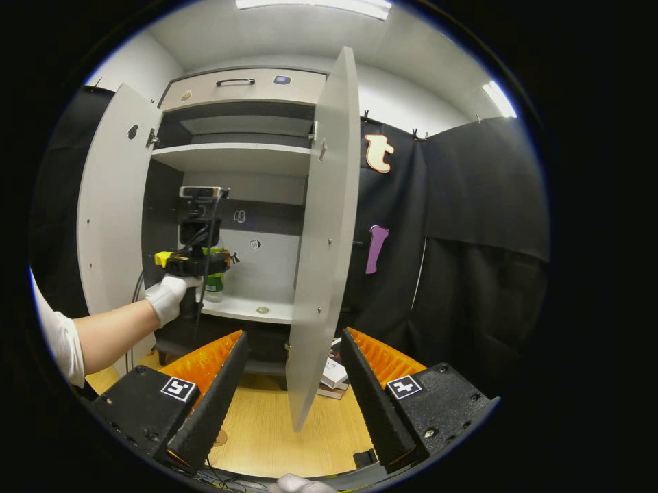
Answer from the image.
- the spot at pixel (127,264)-to-spot at pixel (356,299) depth gap: 78.8 centimeters.
- Euclidean the spot at pixel (298,142)–the spot at pixel (381,229): 66.6 centimeters.
- 3D distance between the spot at pixel (391,213) and the spot at pixel (423,218): 24.4 centimeters.
